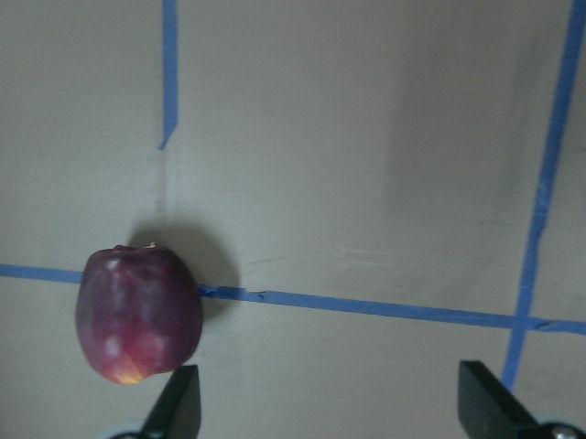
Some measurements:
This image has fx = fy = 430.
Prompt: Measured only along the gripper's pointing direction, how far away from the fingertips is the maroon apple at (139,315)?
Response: 9.0 cm in the pointing direction.

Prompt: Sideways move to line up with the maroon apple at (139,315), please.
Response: 10.3 cm left, more or less.

